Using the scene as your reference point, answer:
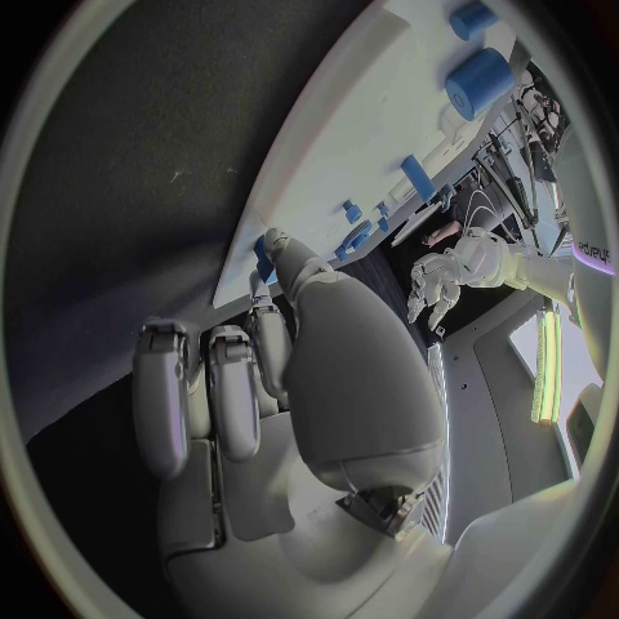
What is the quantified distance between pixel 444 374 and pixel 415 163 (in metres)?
2.852

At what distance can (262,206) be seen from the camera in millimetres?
88

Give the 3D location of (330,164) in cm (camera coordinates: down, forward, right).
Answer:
(-6.1, 7.9, 1.4)

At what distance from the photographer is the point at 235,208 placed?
0.093m

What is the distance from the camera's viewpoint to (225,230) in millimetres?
103

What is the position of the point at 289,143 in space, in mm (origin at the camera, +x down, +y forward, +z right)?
(-60, 65, -7)

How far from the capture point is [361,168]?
0.100m

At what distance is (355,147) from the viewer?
0.076 metres

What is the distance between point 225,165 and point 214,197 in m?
0.017

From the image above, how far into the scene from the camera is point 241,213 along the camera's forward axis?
0.100 metres

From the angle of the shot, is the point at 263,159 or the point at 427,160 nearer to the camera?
the point at 263,159

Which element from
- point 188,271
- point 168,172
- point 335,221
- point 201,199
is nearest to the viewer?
point 168,172

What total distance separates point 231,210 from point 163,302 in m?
0.084

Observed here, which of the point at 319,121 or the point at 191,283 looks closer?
the point at 319,121

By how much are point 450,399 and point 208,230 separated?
254.5cm

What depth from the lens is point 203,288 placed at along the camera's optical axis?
14.2 cm

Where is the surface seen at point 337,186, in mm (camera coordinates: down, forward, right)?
(-66, 104, 22)

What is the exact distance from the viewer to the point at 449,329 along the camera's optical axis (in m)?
2.570

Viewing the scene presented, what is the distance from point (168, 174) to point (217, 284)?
11.3cm

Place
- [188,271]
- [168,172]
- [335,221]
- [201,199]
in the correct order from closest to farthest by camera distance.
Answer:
[168,172], [201,199], [188,271], [335,221]

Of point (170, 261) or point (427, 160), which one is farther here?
point (427, 160)

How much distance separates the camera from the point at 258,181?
0.082 meters

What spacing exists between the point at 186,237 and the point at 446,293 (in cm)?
42.0
